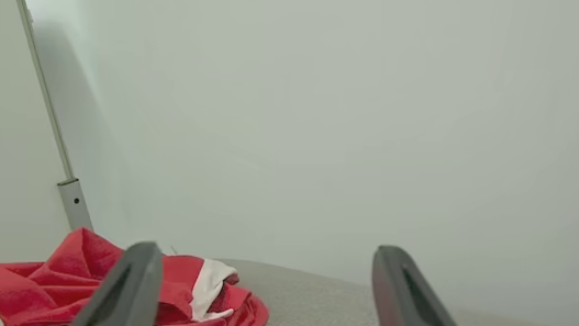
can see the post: True
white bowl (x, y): Not in frame
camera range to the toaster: Not visible
